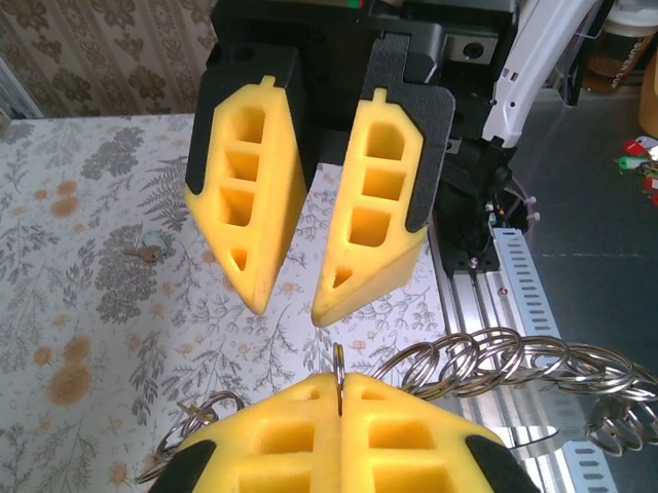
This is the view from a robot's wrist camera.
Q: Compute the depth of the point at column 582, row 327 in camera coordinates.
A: about 474 millimetres
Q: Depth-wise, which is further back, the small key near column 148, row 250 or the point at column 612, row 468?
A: the small key near column 148, row 250
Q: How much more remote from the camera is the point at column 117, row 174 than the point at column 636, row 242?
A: about 95 millimetres
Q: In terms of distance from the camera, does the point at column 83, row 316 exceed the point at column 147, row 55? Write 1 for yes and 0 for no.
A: 0
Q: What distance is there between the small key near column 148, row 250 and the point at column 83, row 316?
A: about 114 millimetres
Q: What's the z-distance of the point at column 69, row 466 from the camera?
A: about 398 millimetres
